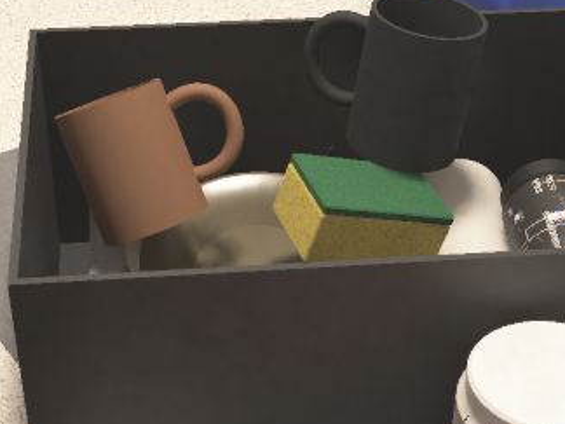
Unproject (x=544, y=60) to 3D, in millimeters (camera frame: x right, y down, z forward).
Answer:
(176, -101, 904)

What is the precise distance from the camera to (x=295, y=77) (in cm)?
89.1

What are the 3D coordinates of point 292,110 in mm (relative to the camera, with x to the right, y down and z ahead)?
(6, -68, 906)

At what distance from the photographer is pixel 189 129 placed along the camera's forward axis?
906mm

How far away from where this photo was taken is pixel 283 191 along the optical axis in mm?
808

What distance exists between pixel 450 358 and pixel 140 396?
0.540 ft

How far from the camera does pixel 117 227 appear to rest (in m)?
0.779

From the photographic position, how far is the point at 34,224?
75.5cm

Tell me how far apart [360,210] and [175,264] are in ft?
0.442

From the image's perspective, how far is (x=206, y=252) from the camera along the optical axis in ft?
2.793

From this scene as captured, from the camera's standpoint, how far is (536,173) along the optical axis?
84.1 centimetres

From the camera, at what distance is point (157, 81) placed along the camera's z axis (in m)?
0.786

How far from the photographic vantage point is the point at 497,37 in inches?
35.05

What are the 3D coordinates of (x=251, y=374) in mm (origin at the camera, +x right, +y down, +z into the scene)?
(-16, 85, 696)
